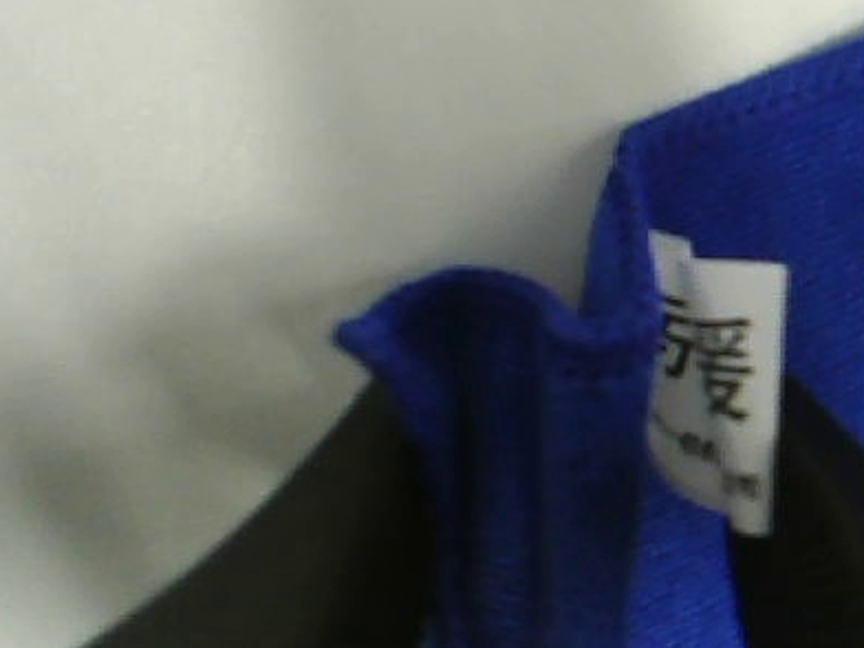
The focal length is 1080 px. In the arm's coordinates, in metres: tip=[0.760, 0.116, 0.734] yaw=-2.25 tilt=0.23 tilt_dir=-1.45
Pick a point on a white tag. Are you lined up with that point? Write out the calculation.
White tag: pixel (719, 384)
Spot straight below the gripper: (572, 458)
Gap right in the picture ≈ 0.010 m
Gap up in the picture ≈ 0.017 m
Picture right, in the arm's axes = (cos(yaw), sin(yaw)) = (cos(-2.25), sin(-2.25)) = (-0.628, -0.778)
Picture up, in the arm's axes = (-sin(yaw), cos(yaw)) = (0.778, -0.628)
Move = gap right × picture right + gap up × picture up = 0.010 × (-0.628, -0.778) + 0.017 × (0.778, -0.628) = (0.007, -0.018) m
New position = tip + move = (0.760, 0.116) + (0.007, -0.018) = (0.767, 0.098) m
Length of the move = √(0.007² + (-0.018)²) = 0.019 m
Lined up (within 0.02 m)? 0.019 < 0.02, so yes
